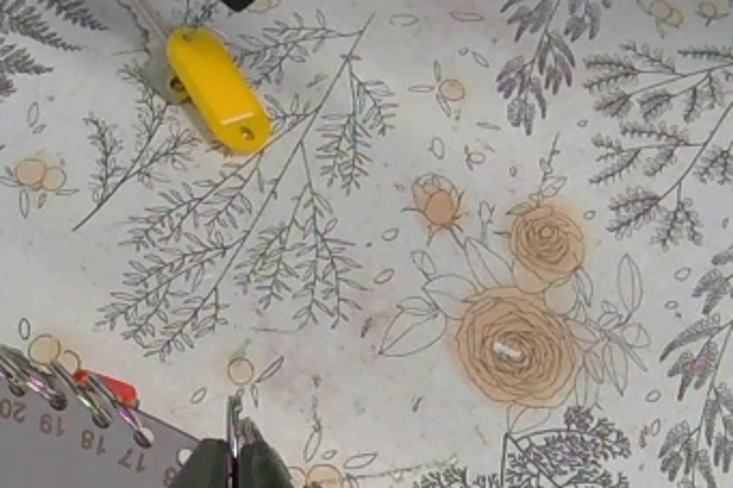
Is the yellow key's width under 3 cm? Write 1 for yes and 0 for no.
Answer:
1
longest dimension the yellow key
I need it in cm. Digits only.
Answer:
4.7
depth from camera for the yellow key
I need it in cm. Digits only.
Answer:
27.0
